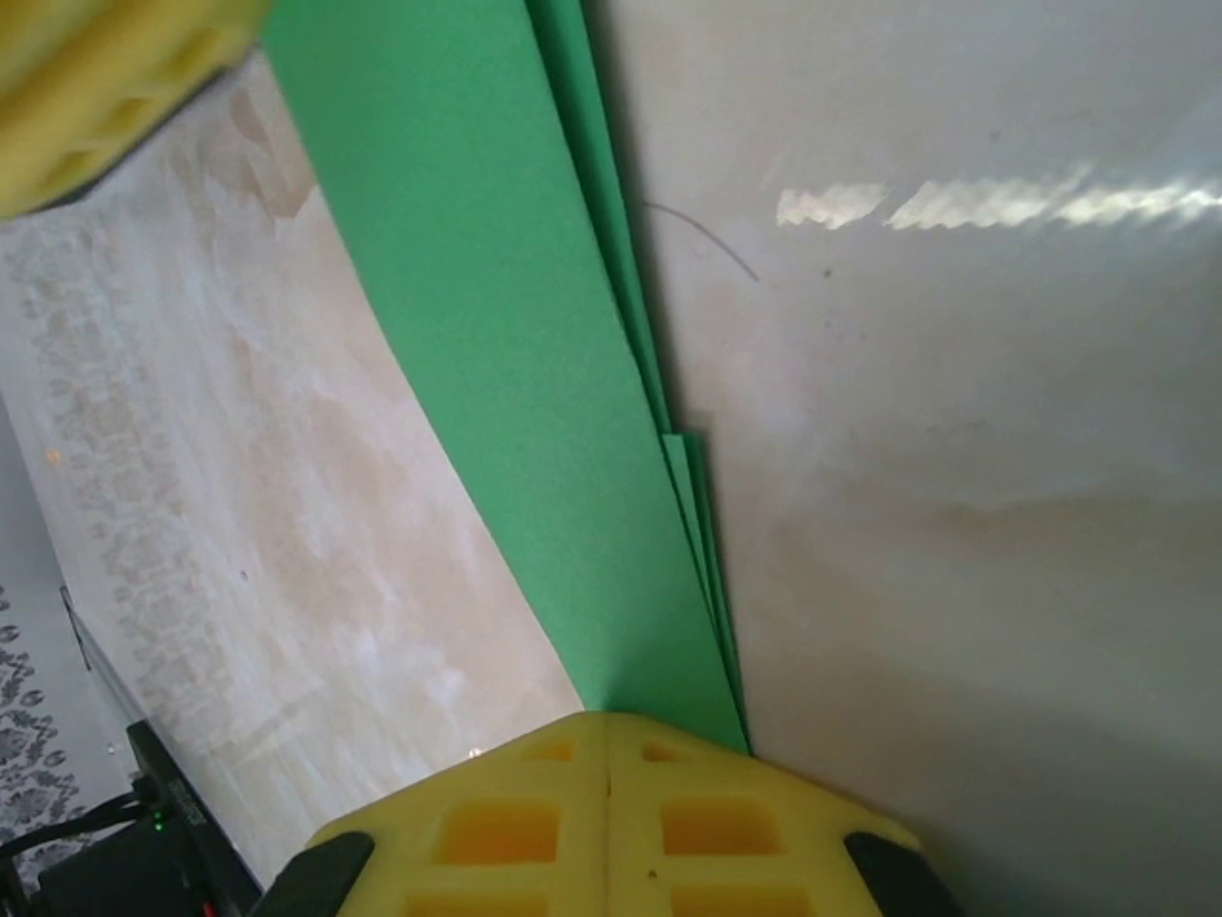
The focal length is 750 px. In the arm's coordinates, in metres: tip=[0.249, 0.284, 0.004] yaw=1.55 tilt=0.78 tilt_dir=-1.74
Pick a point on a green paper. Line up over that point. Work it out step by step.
Green paper: at (422, 106)
Spot straight below the gripper: (617, 749)
Error right in the picture ~ -0.023 m
Error up in the picture ~ 0.074 m
Picture right, in the arm's axes = (cos(yaw), sin(yaw)) = (cos(1.55), sin(1.55)) = (0.021, 1.000)
Picture up, in the arm's axes = (-sin(yaw), cos(yaw)) = (-1.000, 0.021)
Move = error right * picture right + error up * picture up = -0.023 * (0.021, 1.000) + 0.074 * (-1.000, 0.021) = (-0.074, -0.021) m
Target = tip + move = (0.249, 0.284) + (-0.074, -0.021) = (0.175, 0.263) m
Distance to move = sqrt((-0.074)**2 + (-0.021)**2) = 0.077 m
Lined up before the move (within 0.02 m)? 0.077 >= 0.02, so no
